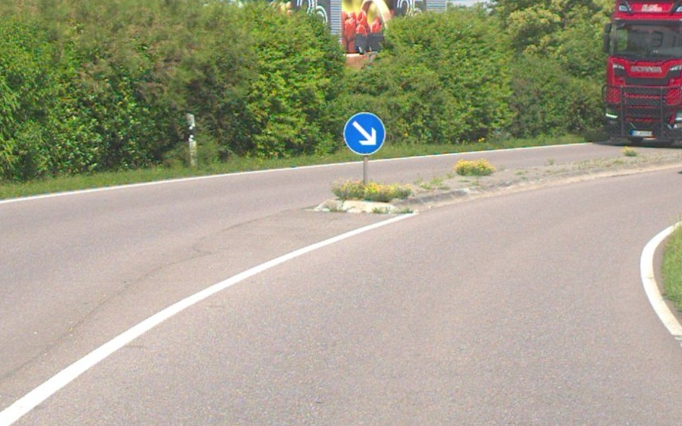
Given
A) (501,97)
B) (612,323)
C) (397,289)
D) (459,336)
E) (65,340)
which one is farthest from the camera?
(501,97)

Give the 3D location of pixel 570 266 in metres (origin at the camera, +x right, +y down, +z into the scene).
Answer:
(2.29, 0.53, 24.86)

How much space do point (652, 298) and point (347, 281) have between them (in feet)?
8.89

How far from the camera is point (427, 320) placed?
18.5 meters

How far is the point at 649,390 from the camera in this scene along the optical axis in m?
14.1

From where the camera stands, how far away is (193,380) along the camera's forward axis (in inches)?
548

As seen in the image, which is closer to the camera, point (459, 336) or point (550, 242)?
point (459, 336)

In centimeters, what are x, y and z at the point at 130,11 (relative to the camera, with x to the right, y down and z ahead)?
(-354, -337, 4147)

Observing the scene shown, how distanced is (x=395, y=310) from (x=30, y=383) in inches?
232

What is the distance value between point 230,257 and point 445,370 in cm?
983

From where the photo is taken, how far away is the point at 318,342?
16405mm

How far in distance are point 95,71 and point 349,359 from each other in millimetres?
26058

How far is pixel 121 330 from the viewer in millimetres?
16706

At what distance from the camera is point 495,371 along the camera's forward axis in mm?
14958

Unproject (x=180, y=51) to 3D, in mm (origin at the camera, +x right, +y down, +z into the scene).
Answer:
(-2821, -2811, 43361)

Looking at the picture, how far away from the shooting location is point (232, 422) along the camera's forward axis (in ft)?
39.9

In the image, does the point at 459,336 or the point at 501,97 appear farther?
the point at 501,97

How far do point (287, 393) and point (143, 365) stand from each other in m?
1.38

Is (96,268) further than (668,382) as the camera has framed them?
Yes

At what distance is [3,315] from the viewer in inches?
695

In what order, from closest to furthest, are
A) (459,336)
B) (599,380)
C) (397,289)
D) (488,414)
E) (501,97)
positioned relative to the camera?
1. (488,414)
2. (599,380)
3. (459,336)
4. (397,289)
5. (501,97)

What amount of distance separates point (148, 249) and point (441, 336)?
8418mm

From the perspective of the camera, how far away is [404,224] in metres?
31.4
